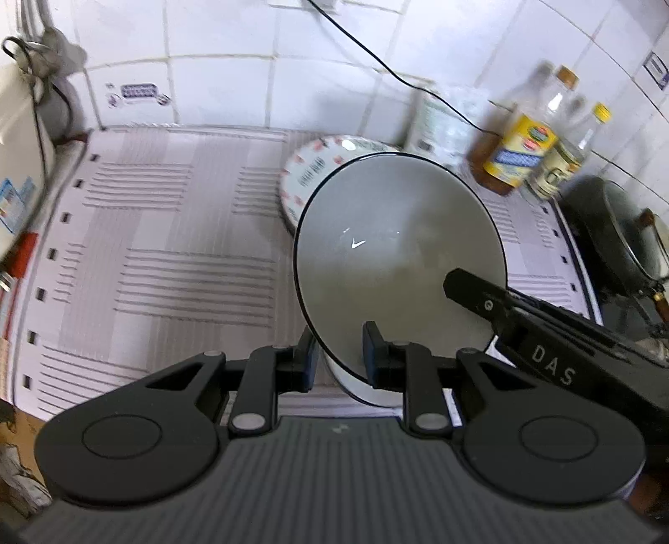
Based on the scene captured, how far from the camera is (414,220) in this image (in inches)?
6.36

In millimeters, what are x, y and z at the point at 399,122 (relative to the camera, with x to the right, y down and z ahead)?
(98, -217, 454)

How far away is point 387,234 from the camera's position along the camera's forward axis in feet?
0.53

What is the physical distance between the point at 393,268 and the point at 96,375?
0.31 meters

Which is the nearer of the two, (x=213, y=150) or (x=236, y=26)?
(x=236, y=26)

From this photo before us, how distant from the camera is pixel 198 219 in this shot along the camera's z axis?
34.8 centimetres

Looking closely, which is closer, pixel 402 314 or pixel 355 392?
pixel 402 314

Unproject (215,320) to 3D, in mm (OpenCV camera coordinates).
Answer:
(-124, 61, 299)

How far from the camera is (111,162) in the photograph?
356 millimetres

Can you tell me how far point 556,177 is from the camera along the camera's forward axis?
1.433 feet

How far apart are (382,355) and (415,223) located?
0.09m

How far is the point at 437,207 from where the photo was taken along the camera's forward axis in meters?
0.16

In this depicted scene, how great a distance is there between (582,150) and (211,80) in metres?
0.60

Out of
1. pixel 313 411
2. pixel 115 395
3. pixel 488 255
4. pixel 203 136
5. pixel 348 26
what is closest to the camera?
pixel 115 395

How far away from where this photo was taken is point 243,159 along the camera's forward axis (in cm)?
40.5

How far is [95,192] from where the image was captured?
0.33 meters

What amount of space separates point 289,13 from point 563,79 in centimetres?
37.9

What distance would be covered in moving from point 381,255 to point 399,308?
29 mm

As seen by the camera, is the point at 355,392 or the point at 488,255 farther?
the point at 355,392

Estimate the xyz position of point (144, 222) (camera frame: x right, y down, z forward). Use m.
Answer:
(-0.237, -0.047, 0.331)

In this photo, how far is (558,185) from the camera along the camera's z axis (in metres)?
0.45

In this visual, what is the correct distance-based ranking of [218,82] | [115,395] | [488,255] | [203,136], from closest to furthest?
[115,395]
[488,255]
[218,82]
[203,136]

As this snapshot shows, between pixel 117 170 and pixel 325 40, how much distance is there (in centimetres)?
33.7
